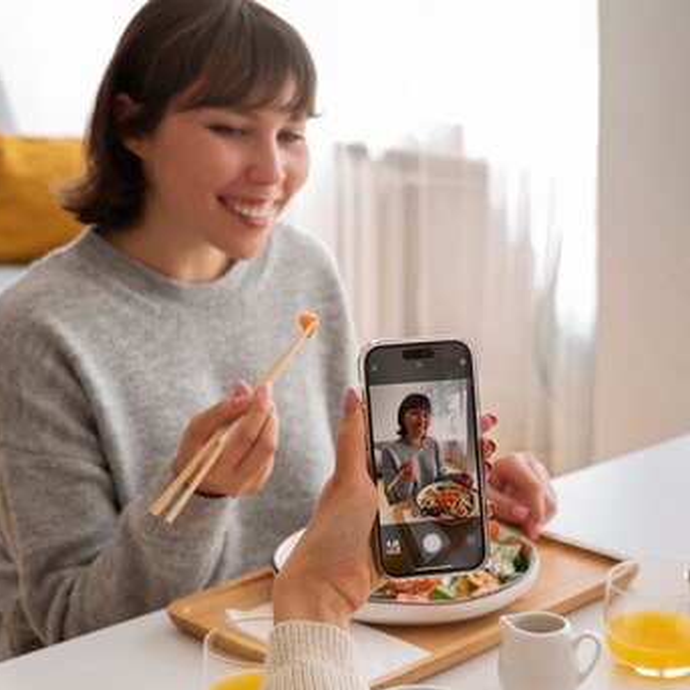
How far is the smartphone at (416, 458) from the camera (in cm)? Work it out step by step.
Opposite edges: (413, 338), (433, 575)
True size across the line of sight: about 20.4 cm
Size in pixels = sqrt((433 - 413)^2 + (575 - 338)^2) = 238 px
Focal length: about 1500 px
Depth = focal length * true size / size in pixels = 1500 * 20.4 / 238 = 128.6 cm
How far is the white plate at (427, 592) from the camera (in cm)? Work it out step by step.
Opposite edges: (274, 571), (540, 564)
True size across the line of sight: about 25.7 cm
Size in pixels = sqrt((540 - 274)^2 + (571 - 564)^2) = 266 px
Depth = focal length * true size / size in pixels = 1500 * 25.7 / 266 = 144.9 cm
